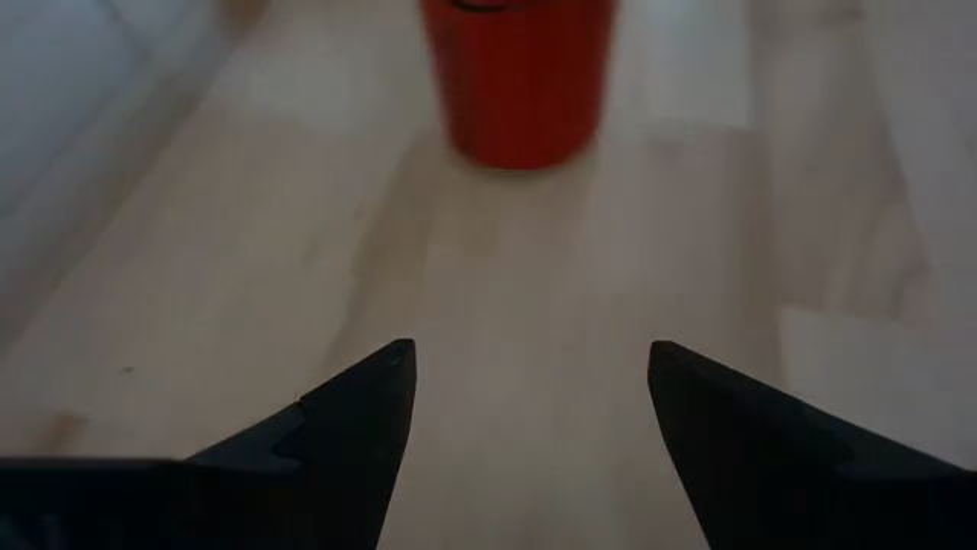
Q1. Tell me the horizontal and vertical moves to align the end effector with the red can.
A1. Left: 0.1 in, then up: 2.8 in.

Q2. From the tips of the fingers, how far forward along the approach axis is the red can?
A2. 2.6 in.

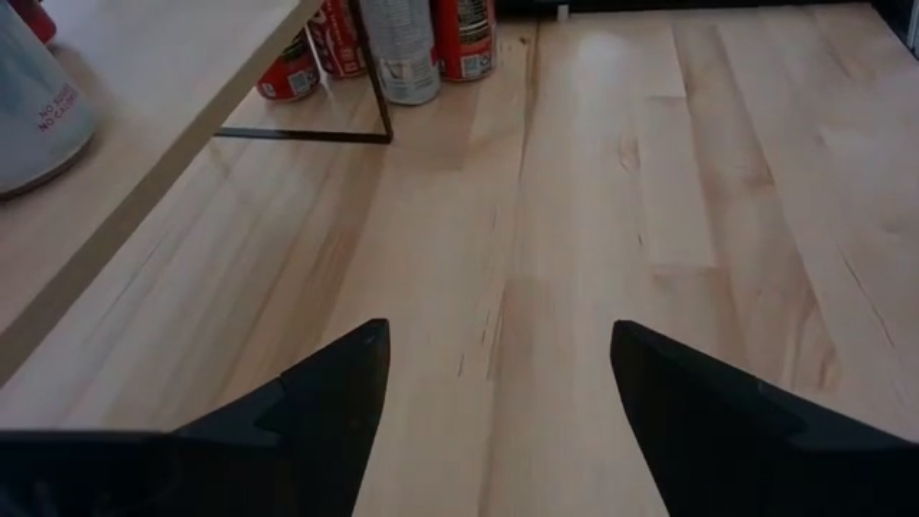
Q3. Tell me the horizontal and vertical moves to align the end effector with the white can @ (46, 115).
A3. Left: 6.5 in, then up: 1.9 in.

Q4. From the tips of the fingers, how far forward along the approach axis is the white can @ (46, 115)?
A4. 3.2 in.

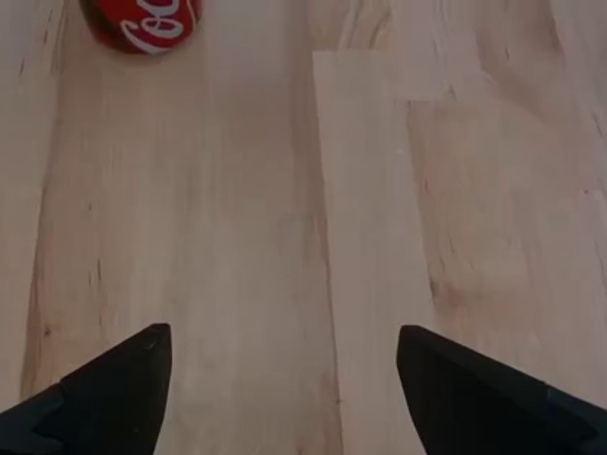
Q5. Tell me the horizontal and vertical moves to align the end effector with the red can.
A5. Left: 2.5 in, then up: 3.5 in.

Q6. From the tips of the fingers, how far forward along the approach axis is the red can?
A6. 6.8 in.

